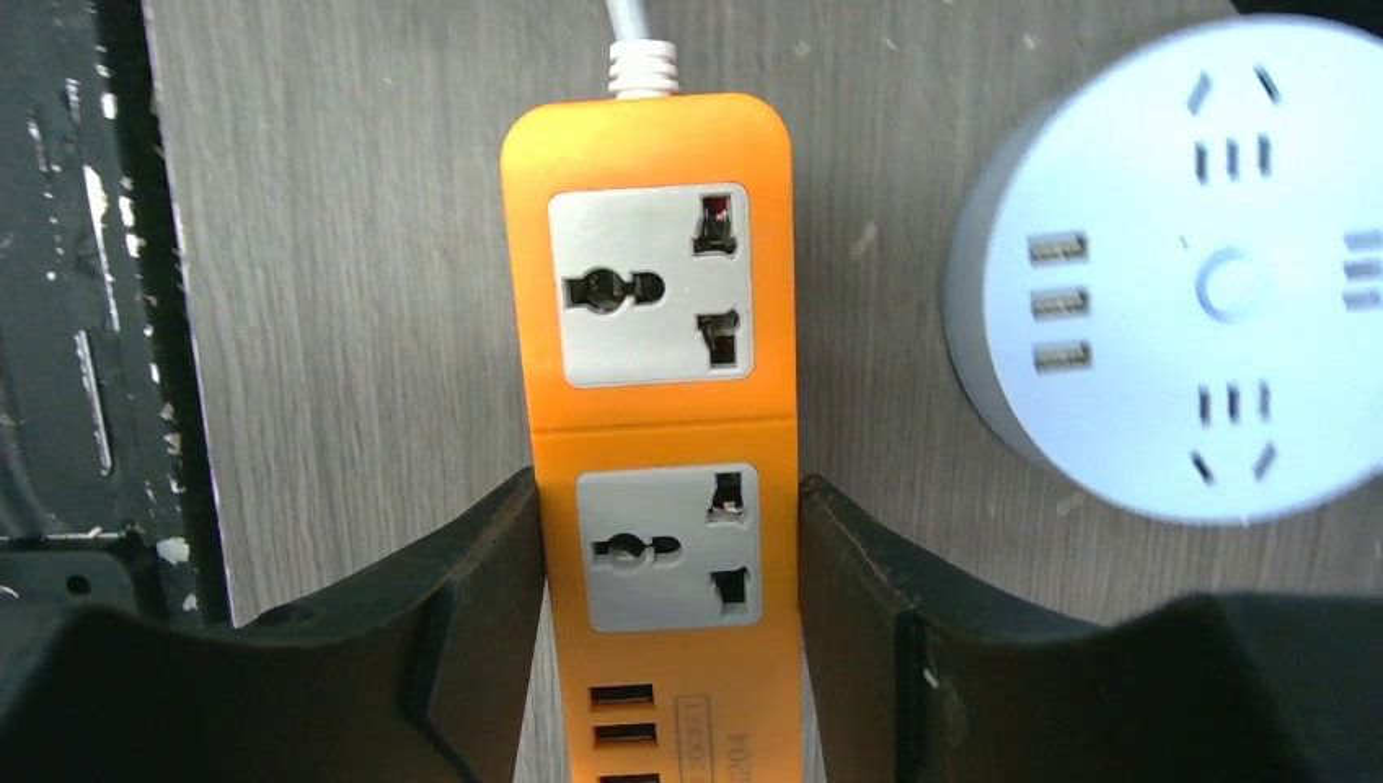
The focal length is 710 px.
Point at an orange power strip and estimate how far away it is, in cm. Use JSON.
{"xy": [659, 382], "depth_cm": 12.5}
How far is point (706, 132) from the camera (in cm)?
11.5
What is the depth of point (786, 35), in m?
0.170
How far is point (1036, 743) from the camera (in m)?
0.053
